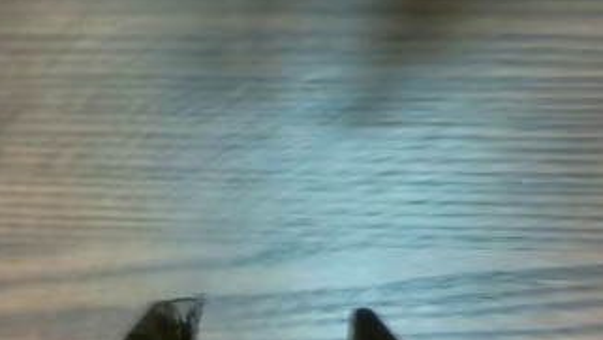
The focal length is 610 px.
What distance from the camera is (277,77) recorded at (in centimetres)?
11.4

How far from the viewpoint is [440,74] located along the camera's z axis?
0.111 metres

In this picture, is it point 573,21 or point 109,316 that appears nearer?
point 573,21

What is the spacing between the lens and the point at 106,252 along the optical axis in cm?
14.6

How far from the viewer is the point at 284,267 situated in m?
0.143

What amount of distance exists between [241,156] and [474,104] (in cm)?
4.7

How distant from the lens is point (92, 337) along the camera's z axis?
16.5 cm

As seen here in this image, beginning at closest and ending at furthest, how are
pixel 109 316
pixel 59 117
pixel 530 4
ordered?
pixel 530 4 → pixel 59 117 → pixel 109 316

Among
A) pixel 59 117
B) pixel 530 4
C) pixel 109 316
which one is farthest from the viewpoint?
pixel 109 316

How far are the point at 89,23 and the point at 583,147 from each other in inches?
3.77

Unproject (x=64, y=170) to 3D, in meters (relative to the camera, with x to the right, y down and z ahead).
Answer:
(-0.052, 0.000, 0.132)

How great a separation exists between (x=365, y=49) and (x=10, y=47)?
6.9cm

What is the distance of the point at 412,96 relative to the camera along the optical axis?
0.114 m

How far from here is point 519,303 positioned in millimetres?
141

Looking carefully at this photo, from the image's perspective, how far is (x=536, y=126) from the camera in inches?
4.53

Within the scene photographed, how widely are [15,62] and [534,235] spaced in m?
0.111

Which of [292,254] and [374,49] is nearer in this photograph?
[374,49]

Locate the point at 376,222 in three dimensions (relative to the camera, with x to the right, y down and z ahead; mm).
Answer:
(16, 11, 132)

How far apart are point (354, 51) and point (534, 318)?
3.06 inches

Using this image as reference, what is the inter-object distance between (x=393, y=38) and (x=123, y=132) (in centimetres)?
5.8

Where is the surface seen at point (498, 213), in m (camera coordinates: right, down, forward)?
(0.040, 0.009, 0.127)

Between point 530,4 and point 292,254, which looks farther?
point 292,254

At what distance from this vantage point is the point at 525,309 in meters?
0.142
